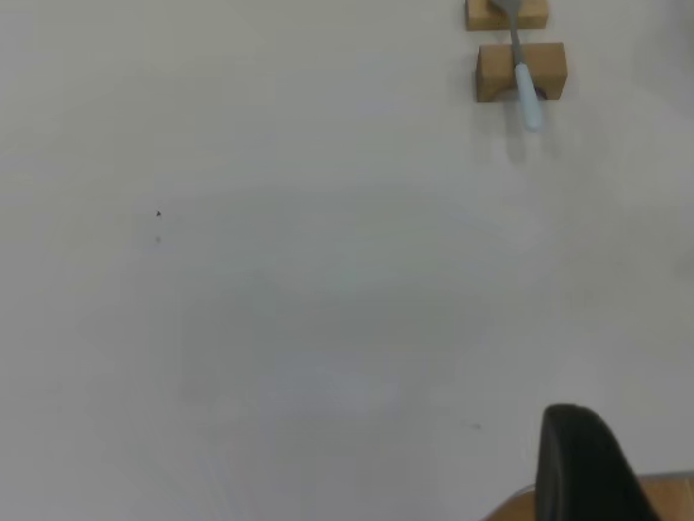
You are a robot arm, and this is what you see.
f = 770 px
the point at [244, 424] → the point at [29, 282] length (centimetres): 18
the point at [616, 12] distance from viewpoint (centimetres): 61
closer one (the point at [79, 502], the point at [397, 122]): point at [79, 502]
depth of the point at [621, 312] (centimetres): 49
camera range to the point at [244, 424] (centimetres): 47
